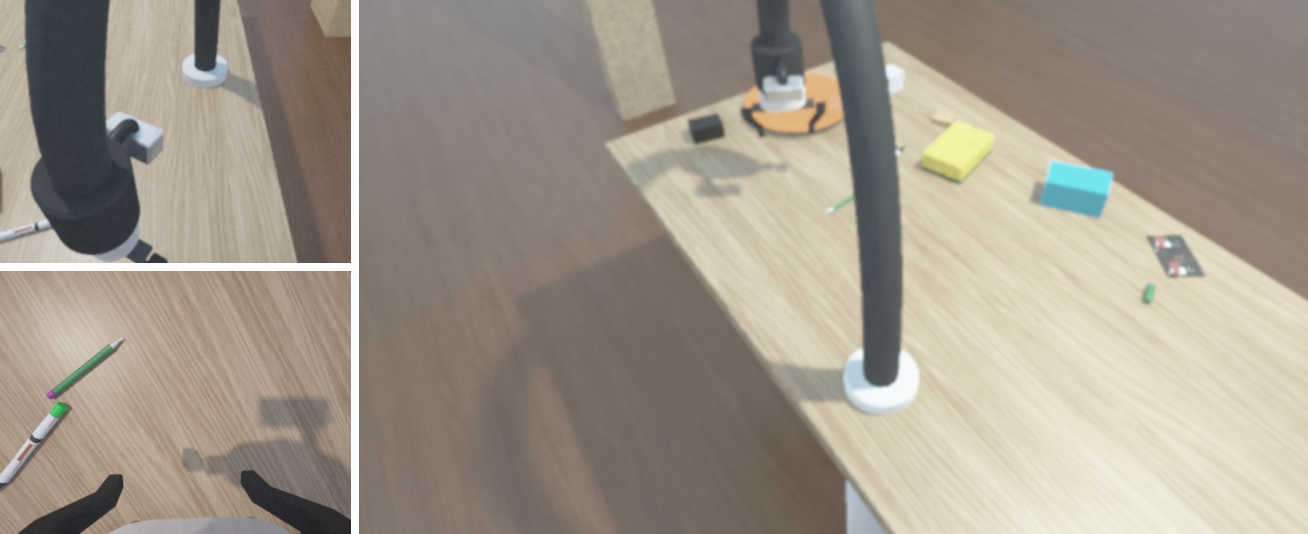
- the pen at x=82, y=369 z-depth (meters): 0.18
- point x=262, y=474 range from camera (meters): 0.21
- point x=73, y=457 depth value (meters): 0.20
- range to point x=89, y=443 (meters): 0.20
- point x=104, y=401 ↔ the pen at x=82, y=369 distance (meters): 0.04
